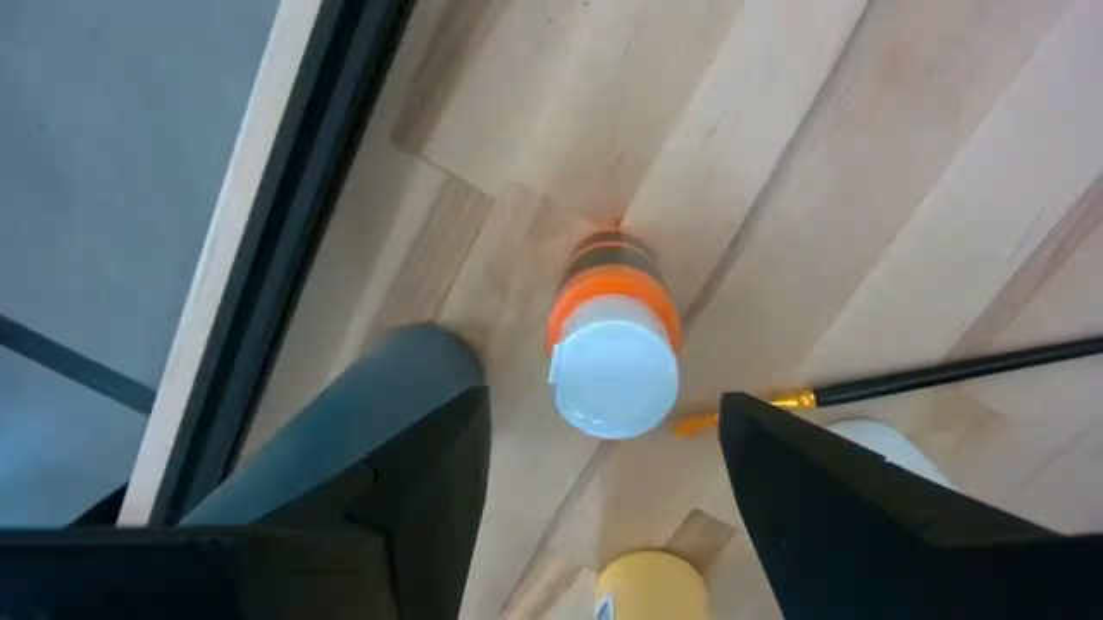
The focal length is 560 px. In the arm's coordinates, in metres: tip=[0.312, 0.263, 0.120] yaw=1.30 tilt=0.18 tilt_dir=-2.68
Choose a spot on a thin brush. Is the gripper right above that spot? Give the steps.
Thin brush: at (914, 374)
Going straight down, the gripper lands at: (609, 401)
Error right in the picture: about 0.112 m
Error up in the picture: about -0.025 m, after correcting for the viewing angle (in raw pixels, the point is above the landing spot)
Picture right, in the arm's axes = (cos(yaw), sin(yaw)) = (cos(1.30), sin(1.30)) = (0.267, 0.964)
Picture up, in the arm's axes = (-sin(yaw), cos(yaw)) = (-0.964, 0.267)
Move = error right * picture right + error up * picture up = 0.112 * (0.267, 0.964) + (-0.025) * (-0.964, 0.267) = (0.054, 0.101) m
New position = tip + move = (0.312, 0.263) + (0.054, 0.101) = (0.366, 0.364) m
Distance to move = sqrt(0.054^2 + 0.101^2) = 0.115 m
Lined up (within 0.02 m)? 0.115 >= 0.02, so no
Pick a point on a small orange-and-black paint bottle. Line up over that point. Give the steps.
Small orange-and-black paint bottle: at (609, 345)
Going straight down, the gripper lands at: (609, 401)
Error right in the picture: about 0.000 m
Error up in the picture: about 0.012 m
Picture right, in the arm's axes = (cos(yaw), sin(yaw)) = (cos(1.30), sin(1.30)) = (0.267, 0.964)
Picture up, in the arm's axes = (-sin(yaw), cos(yaw)) = (-0.964, 0.267)
Move = error right * picture right + error up * picture up = 0.000 * (0.267, 0.964) + 0.012 * (-0.964, 0.267) = (-0.012, 0.003) m
New position = tip + move = (0.312, 0.263) + (-0.012, 0.003) = (0.300, 0.266) m
Distance to move = sqrt((-0.012)^2 + 0.003^2) = 0.012 m
Already lined up (within 0.02 m)? 0.012 < 0.02, so yes
